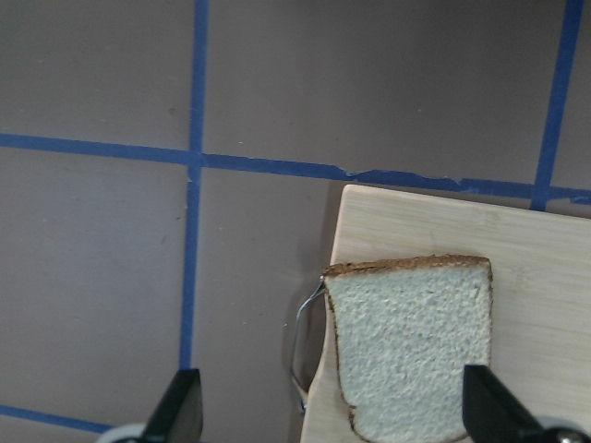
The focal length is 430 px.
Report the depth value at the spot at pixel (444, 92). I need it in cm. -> 28.0 centimetres
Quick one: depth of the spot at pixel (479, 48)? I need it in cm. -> 27.2 centimetres
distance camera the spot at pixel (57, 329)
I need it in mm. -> 357 millimetres
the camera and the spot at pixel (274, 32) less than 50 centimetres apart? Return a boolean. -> true
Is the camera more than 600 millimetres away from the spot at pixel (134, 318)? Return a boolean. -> false
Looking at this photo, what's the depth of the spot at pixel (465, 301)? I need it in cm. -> 27.8 centimetres
